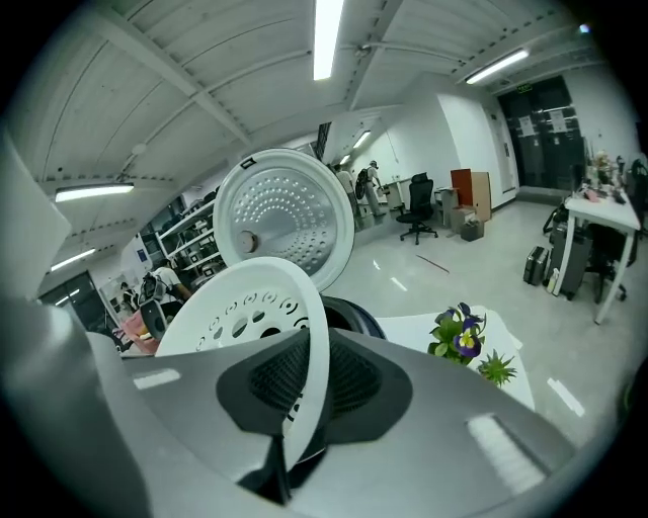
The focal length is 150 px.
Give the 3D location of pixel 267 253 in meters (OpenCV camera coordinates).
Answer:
(-0.100, -0.002, 0.280)

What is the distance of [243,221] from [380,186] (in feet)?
14.43

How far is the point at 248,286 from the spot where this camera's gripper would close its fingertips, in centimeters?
9.8

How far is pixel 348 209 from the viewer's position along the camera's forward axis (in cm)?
21.9

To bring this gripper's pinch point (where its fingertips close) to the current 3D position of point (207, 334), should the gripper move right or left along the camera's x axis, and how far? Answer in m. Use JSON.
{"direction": "left", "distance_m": 0.136}

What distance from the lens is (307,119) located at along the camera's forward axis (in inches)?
92.15

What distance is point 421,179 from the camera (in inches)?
90.28

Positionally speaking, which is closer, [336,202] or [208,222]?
[336,202]

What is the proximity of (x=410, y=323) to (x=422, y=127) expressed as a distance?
3.61m

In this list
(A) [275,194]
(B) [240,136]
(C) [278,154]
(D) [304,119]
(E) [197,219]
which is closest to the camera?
(C) [278,154]

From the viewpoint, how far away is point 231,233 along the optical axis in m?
0.28

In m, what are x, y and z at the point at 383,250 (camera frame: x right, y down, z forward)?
(1.092, -0.071, 2.572)

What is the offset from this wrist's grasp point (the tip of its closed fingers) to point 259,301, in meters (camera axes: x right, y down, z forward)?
(-0.061, 0.000, 0.052)

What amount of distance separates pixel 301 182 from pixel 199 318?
241 millimetres

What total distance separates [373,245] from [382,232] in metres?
0.61

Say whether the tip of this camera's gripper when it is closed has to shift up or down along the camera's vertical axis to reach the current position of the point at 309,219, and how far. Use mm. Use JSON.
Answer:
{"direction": "up", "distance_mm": 111}

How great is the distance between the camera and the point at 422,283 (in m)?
1.50

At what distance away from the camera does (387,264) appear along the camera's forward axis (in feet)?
7.01

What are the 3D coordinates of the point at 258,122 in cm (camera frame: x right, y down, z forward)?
(-109.3, -231.8, 209.2)

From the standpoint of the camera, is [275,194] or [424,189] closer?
[275,194]

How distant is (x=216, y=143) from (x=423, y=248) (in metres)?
3.98

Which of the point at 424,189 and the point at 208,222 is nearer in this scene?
the point at 424,189

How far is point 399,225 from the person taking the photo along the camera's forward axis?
3.27 meters

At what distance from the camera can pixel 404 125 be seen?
251.9 cm

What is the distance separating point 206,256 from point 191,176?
174.5 centimetres

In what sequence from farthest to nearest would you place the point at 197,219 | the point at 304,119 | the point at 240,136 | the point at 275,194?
the point at 197,219 → the point at 304,119 → the point at 240,136 → the point at 275,194

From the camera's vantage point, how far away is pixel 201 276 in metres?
2.95
